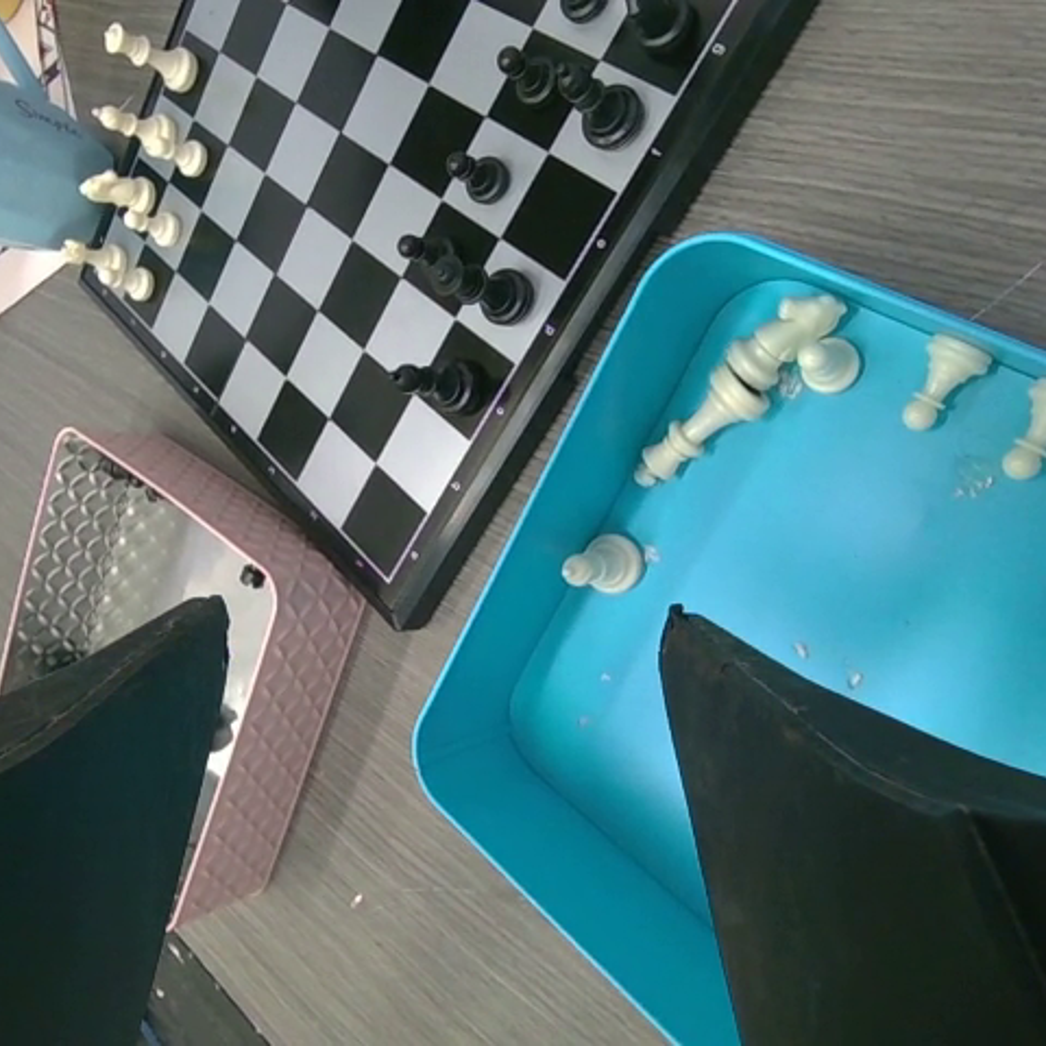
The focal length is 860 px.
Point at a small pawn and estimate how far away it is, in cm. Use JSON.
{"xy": [611, 565], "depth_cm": 27.4}
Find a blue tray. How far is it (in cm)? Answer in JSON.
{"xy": [968, 600], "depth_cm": 22.5}
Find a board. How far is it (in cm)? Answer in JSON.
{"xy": [330, 110], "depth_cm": 34.3}
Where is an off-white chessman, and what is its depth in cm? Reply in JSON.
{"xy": [175, 64], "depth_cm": 38.9}
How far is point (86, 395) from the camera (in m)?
0.478
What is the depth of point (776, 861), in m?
0.097
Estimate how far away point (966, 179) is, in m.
0.226
